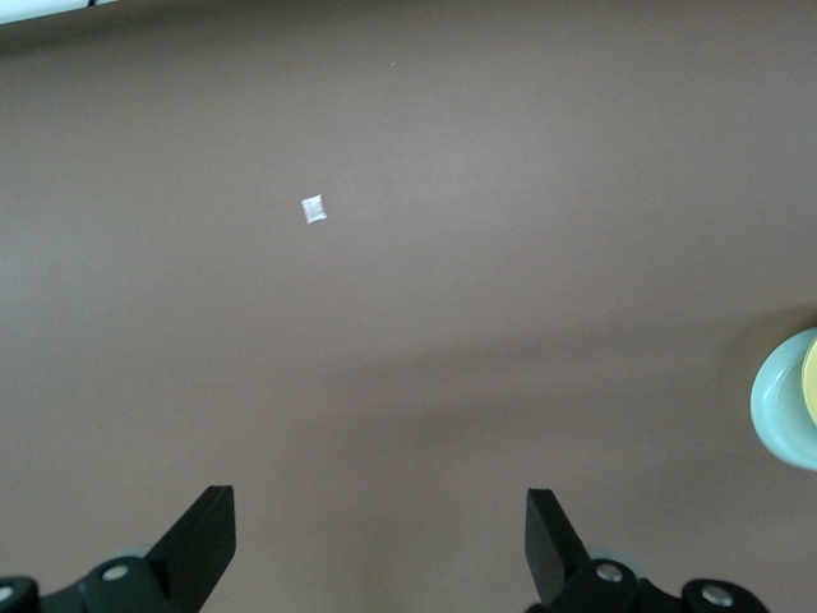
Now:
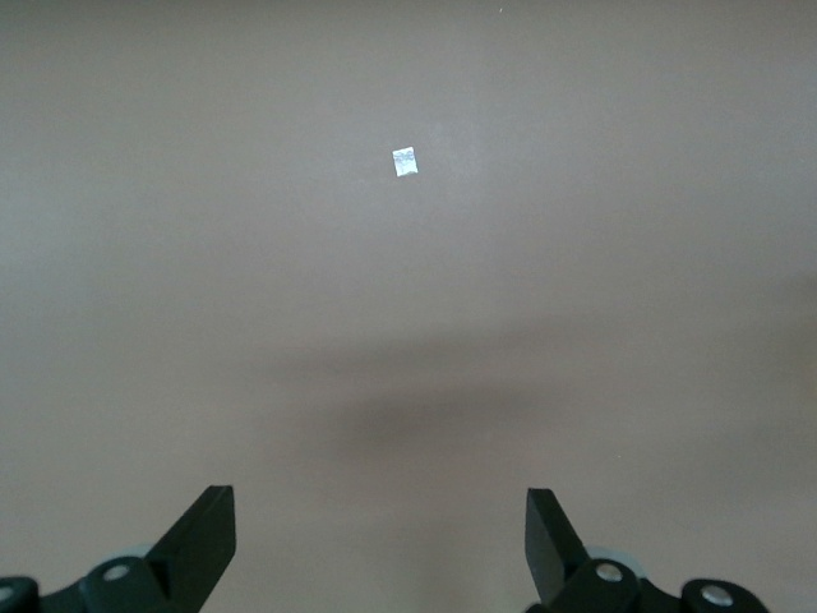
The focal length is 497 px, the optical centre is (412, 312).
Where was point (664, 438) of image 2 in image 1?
[584, 461]
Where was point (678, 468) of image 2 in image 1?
[601, 490]
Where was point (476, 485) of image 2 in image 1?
[405, 510]
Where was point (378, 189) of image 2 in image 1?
[292, 235]
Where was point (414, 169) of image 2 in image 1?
[323, 215]
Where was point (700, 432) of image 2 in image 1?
[620, 454]
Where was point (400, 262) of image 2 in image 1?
[317, 301]
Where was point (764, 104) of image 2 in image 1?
[652, 133]
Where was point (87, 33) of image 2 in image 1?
[31, 113]
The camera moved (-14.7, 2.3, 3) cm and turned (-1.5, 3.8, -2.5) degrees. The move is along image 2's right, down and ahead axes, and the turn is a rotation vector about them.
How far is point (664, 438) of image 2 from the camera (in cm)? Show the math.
Match in image 1: (584, 461)
Lens distortion: small
With the camera's turn undone = (584, 461) rotated by (1.5, -3.8, 2.5) degrees = (541, 451)
Disparity in x = 541 - 664 = -123 px
Pixels from centre = 541 - 412 = 129 px
Depth = (focal length * move right - pixels from centre * move ahead) / disparity = (497 * (-14.7) - 129 * 3) / (-123) = (-7305.9 - 387) / (-123) = -7692.9 / (-123) = 62.5 cm
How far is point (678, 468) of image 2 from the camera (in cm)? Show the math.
Match in image 1: (601, 490)
Lens distortion: small
With the camera's turn undone = (601, 490) rotated by (1.5, -3.8, 2.5) degrees = (555, 479)
Disparity in x = 555 - 678 = -123 px
Pixels from centre = 555 - 412 = 143 px
Depth = (focal length * move right - pixels from centre * move ahead) / disparity = (497 * (-14.7) - 143 * 3) / (-123) = (-7305.9 - 429) / (-123) = -7734.9 / (-123) = 62.9 cm
